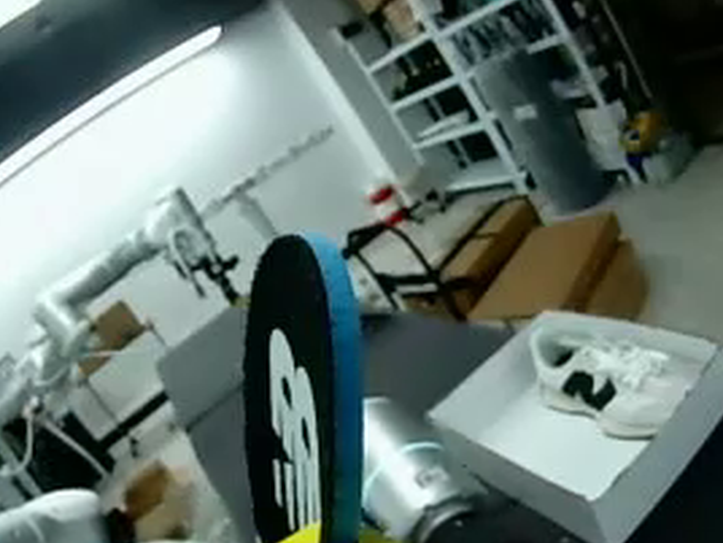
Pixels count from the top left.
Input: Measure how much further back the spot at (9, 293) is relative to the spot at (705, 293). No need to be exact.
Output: 2.1 metres
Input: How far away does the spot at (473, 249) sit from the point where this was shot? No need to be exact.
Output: 2.8 metres
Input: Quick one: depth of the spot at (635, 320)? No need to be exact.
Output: 2.3 metres
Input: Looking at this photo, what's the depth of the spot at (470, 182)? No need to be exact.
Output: 5.1 metres
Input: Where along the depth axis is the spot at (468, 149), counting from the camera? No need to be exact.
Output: 5.3 metres
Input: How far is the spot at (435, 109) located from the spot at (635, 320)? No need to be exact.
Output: 3.4 metres
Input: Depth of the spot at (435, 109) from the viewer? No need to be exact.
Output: 5.2 metres
